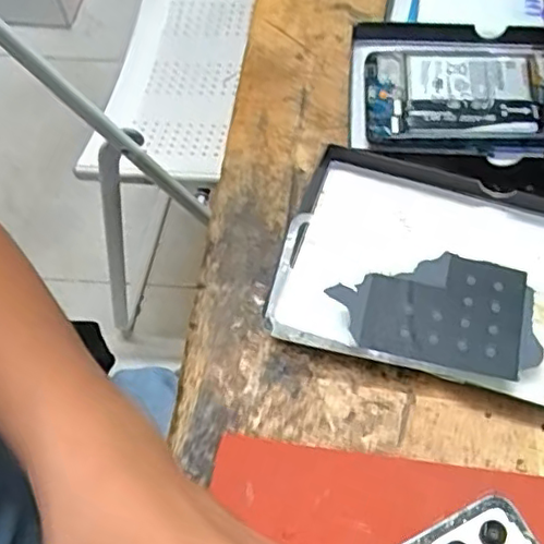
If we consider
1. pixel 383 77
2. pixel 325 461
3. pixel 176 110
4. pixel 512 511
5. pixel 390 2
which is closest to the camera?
pixel 512 511

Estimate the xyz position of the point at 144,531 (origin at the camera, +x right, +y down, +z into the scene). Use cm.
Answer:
(-4.3, 8.8, 22.2)

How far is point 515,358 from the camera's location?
1.043ft

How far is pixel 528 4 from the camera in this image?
0.463m

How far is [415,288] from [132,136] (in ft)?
1.558

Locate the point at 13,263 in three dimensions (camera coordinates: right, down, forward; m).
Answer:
(-0.130, -0.003, 0.353)

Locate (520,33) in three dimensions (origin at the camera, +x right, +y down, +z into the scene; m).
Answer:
(0.156, -0.150, 0.407)

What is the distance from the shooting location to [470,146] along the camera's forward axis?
381mm

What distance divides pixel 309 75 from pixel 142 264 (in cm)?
82.5

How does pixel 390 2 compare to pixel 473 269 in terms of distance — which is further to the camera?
pixel 390 2

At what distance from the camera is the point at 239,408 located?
0.333 m

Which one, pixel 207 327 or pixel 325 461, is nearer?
pixel 325 461

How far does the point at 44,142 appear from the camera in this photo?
1.534m

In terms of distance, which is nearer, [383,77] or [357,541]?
[357,541]

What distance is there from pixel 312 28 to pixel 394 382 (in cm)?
27.8

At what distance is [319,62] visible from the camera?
47.1 centimetres

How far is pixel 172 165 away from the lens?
2.728 feet

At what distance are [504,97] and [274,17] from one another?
0.189 m

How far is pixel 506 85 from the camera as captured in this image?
15.43 inches

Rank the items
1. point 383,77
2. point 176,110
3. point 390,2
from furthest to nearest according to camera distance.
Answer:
point 176,110 → point 390,2 → point 383,77

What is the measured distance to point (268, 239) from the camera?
0.392 meters

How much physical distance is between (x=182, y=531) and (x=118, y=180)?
63.6 centimetres
